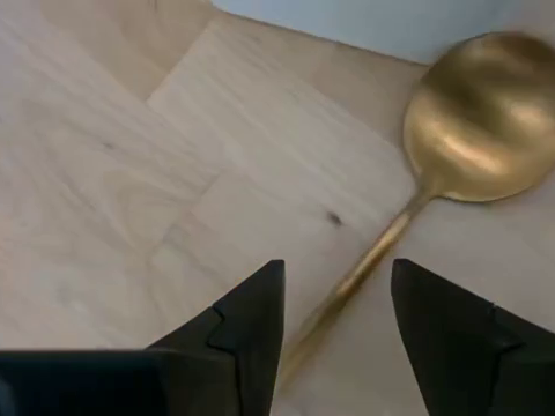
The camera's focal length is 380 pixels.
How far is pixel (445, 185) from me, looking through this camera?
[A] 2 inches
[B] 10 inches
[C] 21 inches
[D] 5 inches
[D] 5 inches

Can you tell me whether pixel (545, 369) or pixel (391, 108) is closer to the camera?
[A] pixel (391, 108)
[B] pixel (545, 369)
[B] pixel (545, 369)

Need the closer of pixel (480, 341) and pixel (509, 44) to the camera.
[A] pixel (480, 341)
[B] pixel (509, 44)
[A] pixel (480, 341)

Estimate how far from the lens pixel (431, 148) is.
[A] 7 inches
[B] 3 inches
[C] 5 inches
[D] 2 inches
[C] 5 inches

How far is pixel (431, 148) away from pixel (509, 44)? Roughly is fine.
2 inches

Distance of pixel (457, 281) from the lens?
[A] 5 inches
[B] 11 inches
[A] 5 inches

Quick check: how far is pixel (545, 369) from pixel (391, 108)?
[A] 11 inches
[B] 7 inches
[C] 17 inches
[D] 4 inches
[D] 4 inches

